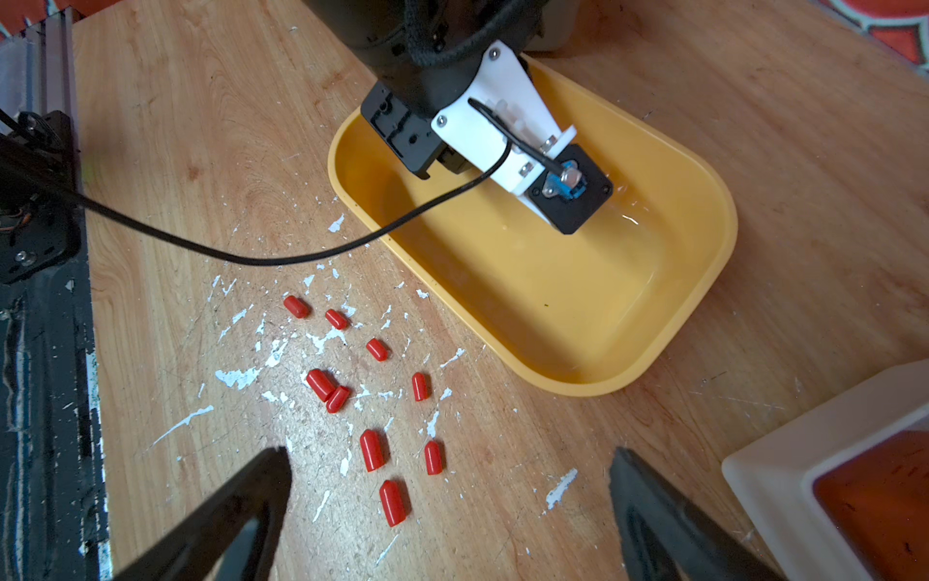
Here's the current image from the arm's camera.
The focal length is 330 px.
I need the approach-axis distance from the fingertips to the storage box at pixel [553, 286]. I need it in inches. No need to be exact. ~6 in
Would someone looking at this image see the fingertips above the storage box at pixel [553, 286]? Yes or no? No
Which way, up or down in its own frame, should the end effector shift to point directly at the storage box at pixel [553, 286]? Down
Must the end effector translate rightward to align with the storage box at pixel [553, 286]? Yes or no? Yes
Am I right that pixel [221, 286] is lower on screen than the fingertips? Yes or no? No
